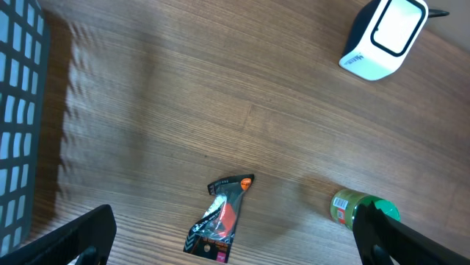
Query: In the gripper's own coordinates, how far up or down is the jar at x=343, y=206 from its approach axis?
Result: Down: 20.7cm.
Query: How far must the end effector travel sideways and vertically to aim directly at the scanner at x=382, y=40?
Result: Right: 23.8cm, up: 3.8cm.
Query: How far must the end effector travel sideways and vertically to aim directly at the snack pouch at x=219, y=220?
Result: Left: 2.3cm, down: 19.9cm.
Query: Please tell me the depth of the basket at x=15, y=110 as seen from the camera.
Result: Roughly 24.3cm.
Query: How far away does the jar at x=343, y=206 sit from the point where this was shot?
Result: Roughly 38.9cm.
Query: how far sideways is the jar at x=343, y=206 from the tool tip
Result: Right: 17.7cm.
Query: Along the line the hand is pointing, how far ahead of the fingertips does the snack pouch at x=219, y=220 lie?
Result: Roughly 18.9cm.
